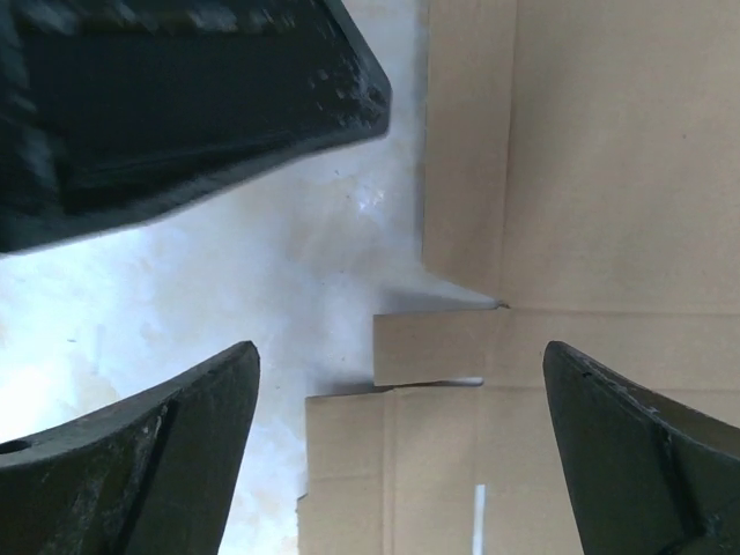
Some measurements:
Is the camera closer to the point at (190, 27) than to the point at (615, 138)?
yes
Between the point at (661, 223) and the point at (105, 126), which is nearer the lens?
the point at (105, 126)
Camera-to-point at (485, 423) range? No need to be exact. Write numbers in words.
eighteen centimetres
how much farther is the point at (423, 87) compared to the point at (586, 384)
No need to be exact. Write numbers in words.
five centimetres
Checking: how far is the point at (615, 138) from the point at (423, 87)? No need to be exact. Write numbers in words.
seven centimetres
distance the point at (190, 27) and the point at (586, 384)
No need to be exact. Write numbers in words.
ten centimetres
